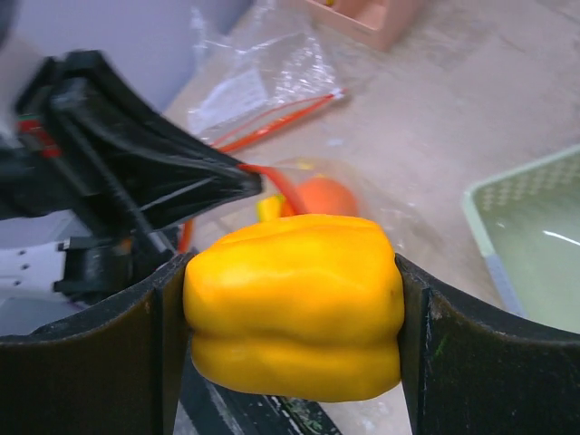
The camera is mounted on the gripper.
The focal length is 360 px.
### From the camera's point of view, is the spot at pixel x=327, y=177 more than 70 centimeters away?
no

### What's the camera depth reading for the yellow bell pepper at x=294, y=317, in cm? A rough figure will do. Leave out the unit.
10

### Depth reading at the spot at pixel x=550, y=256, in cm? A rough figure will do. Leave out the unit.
35

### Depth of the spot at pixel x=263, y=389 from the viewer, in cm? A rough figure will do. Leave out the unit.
11

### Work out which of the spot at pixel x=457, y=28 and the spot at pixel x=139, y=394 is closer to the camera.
spot at pixel x=139, y=394

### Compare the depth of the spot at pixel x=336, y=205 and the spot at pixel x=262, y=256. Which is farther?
spot at pixel x=336, y=205

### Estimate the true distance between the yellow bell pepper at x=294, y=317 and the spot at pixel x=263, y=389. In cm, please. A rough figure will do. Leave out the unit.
3

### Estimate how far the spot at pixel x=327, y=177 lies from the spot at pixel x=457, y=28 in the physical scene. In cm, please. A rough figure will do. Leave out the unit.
25

